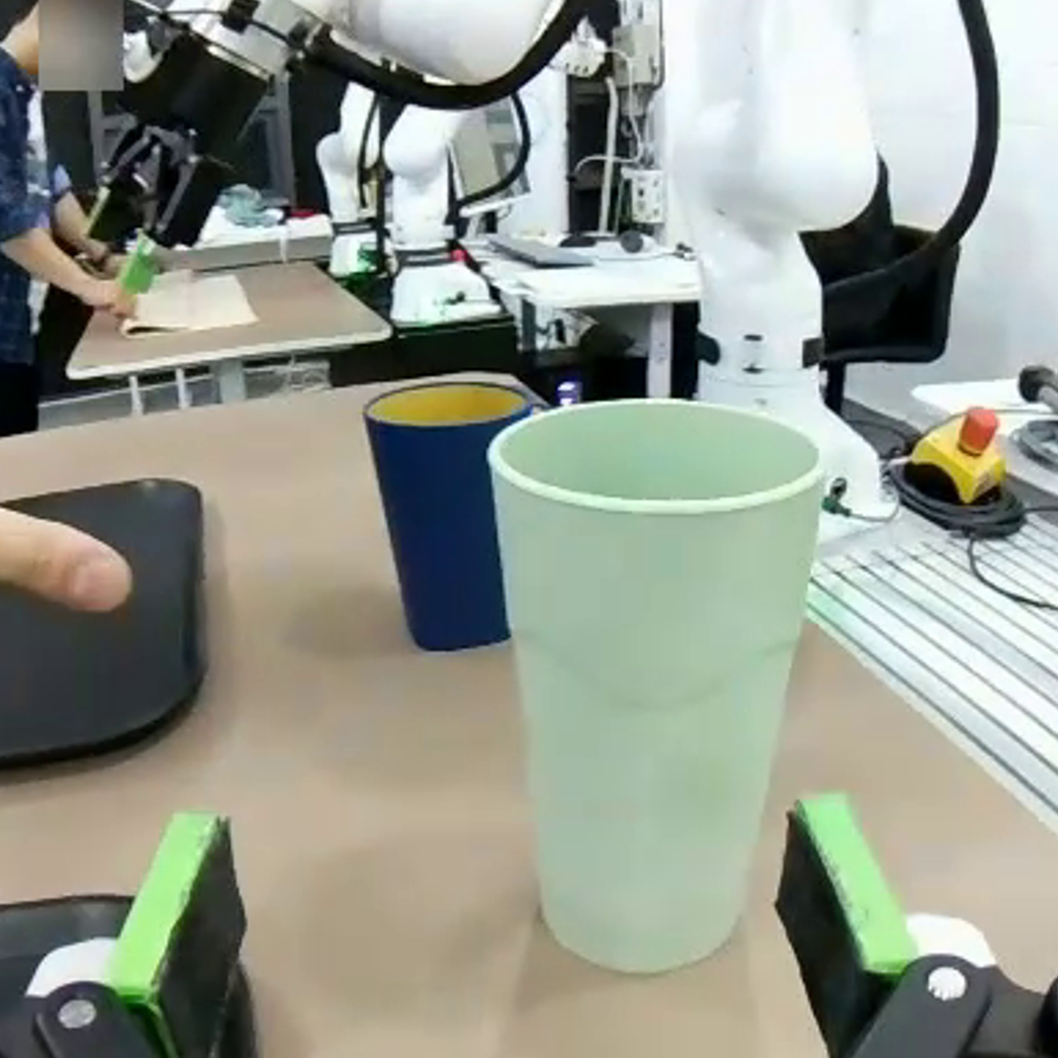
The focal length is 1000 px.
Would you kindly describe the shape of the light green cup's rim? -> The rim of the light green cup is round.
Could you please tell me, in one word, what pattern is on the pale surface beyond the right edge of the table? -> Striped
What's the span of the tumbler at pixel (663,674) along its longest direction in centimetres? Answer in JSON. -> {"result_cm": 17.4}
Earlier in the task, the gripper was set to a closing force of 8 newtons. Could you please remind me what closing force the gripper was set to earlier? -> The gripper was set to a closing force of 8 newtons.
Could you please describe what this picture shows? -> A gripper with green-edged fingers is positioned around a light green cup on a brown table, with a dark blue cup, a black tray, part of a hand and white robot arms also in view.
